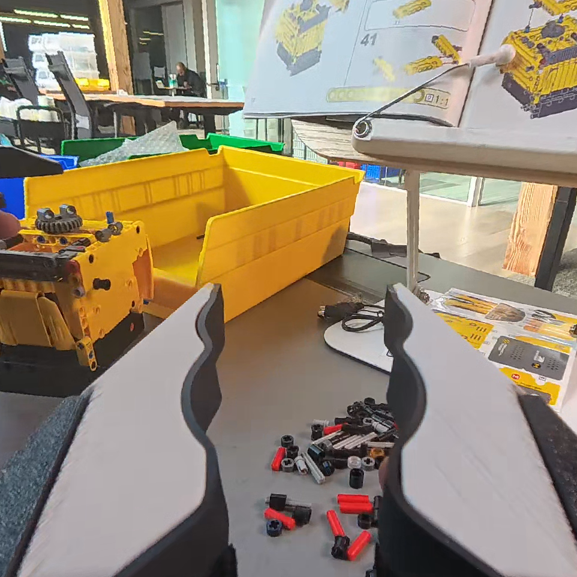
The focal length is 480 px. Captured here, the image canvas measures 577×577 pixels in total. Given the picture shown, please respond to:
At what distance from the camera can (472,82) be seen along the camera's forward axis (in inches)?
11.87

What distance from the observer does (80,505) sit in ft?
0.23

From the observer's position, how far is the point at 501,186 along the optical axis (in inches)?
185.28

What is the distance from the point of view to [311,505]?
0.770ft

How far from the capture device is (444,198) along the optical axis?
4423 millimetres

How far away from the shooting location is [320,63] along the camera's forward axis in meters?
0.36

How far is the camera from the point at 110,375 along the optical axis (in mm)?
97

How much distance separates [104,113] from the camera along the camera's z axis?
4.01 m

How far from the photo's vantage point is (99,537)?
6.5 centimetres
